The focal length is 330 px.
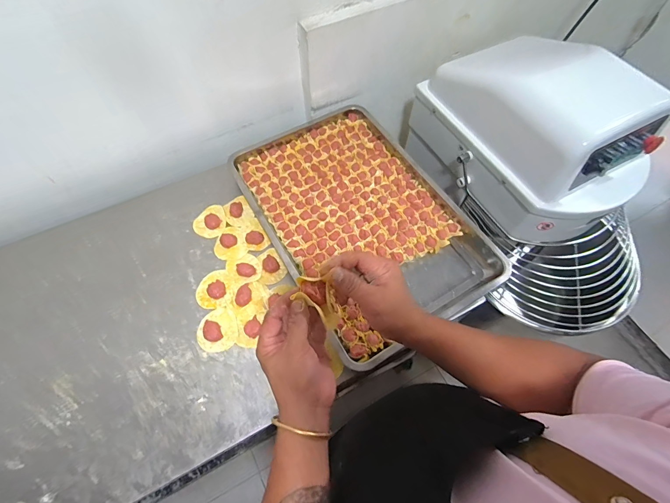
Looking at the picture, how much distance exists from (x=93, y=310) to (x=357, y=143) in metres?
0.70

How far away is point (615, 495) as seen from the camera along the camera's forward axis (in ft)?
0.66

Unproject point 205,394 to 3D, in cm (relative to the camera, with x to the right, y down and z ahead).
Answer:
(-23.5, 25.9, 59.4)

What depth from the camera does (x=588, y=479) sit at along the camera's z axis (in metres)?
0.22

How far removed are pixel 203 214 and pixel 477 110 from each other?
687 millimetres

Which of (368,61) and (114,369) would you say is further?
(368,61)

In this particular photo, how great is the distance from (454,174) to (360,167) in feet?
0.92

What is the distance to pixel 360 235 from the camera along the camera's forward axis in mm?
716

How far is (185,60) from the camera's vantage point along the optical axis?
698 millimetres

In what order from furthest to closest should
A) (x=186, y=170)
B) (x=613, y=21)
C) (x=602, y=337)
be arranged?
(x=602, y=337) > (x=613, y=21) > (x=186, y=170)

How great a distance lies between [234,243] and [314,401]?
1.502 ft

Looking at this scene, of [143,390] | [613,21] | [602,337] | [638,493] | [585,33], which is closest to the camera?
[638,493]

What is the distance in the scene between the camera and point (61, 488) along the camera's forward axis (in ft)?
1.74

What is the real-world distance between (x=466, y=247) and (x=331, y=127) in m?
0.46

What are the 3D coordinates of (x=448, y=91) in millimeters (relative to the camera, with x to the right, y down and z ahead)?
(280, -394, 806)

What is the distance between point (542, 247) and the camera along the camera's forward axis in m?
0.80

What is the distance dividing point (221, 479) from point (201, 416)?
95.7 centimetres

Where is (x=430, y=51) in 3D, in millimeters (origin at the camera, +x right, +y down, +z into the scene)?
(266, -558, 915)

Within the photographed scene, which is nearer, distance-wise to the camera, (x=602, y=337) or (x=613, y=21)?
(x=613, y=21)

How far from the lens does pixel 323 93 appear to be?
0.84 m

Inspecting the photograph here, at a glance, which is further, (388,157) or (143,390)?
(388,157)

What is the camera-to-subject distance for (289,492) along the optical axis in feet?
1.10

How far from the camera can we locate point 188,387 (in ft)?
1.96
